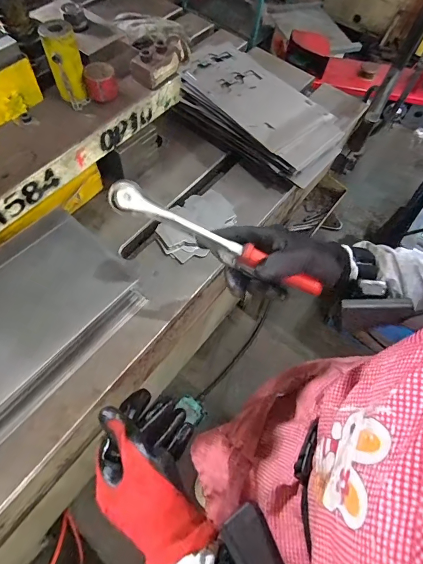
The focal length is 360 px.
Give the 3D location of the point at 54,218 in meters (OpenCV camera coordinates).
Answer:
(-0.207, -0.089, 0.464)

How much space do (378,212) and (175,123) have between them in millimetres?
1523

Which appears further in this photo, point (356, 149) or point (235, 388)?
point (235, 388)

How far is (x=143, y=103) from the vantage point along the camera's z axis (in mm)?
475

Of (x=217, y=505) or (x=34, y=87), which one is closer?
(x=34, y=87)

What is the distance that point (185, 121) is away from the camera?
61.5 centimetres

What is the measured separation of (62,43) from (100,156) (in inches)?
5.86

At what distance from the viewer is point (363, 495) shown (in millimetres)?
233

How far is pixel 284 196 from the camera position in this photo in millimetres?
584

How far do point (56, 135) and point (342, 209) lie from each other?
5.475 ft

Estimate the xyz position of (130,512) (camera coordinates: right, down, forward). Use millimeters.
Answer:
(-64, 173, 323)

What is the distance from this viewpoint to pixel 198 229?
1.040 ft

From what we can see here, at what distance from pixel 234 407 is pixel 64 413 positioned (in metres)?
1.03

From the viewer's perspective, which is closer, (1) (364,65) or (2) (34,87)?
(2) (34,87)

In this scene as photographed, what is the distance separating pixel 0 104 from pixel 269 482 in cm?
52.9

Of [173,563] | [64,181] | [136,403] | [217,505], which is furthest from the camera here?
[217,505]

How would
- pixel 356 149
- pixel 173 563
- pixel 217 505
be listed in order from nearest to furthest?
pixel 173 563, pixel 217 505, pixel 356 149

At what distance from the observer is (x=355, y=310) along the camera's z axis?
0.36 metres

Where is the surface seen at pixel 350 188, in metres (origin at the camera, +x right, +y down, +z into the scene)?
(0.798, -0.561, 2.015)

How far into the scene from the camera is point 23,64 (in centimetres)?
40.4

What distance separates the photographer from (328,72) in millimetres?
1073

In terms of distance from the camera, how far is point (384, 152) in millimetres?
1995

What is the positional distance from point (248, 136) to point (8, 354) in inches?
17.54
